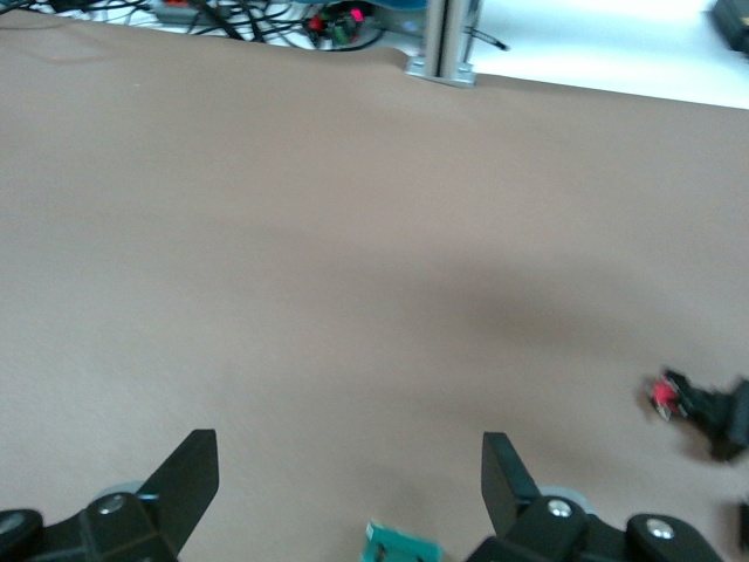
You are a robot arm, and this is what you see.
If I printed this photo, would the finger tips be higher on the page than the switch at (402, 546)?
yes

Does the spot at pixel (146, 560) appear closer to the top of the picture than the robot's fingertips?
no

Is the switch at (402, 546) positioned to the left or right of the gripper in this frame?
right

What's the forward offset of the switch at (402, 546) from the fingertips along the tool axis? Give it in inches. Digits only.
3

